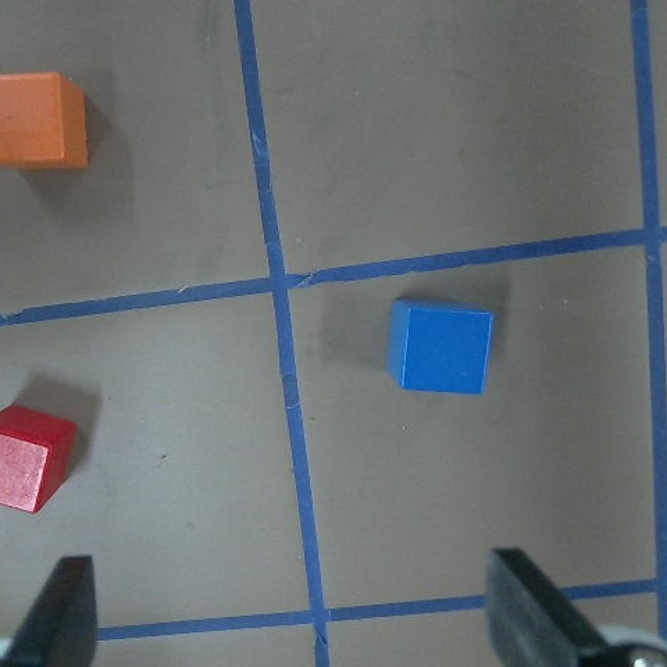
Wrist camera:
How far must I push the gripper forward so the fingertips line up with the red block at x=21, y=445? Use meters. about 0.238 meters
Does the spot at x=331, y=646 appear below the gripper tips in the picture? yes
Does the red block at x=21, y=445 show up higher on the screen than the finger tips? yes
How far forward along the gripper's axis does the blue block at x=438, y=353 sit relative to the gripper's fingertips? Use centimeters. about 21.6 centimeters
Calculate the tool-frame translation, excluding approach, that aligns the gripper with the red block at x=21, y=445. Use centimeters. 14.8 centimeters left, then 3.8 centimeters down
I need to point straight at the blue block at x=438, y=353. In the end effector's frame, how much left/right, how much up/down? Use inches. 4.0 inches right, then 0.9 inches up
